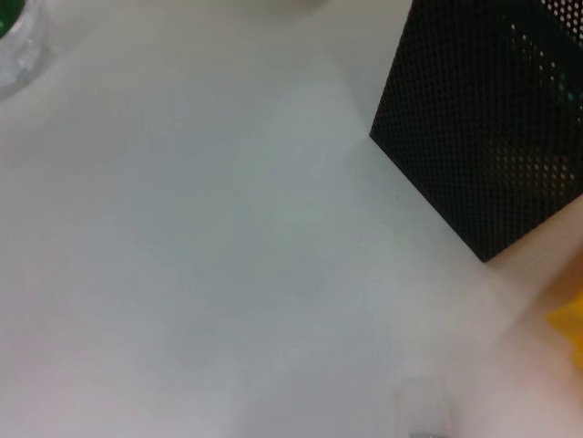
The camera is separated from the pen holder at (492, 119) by 159 millimetres.
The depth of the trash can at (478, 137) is 169 millimetres.
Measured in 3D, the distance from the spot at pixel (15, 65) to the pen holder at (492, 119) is 180 millimetres.
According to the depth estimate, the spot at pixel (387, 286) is 212 millimetres from the camera.
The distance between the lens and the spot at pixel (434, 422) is 197 millimetres.
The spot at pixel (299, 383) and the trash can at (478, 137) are 105 millimetres apart.
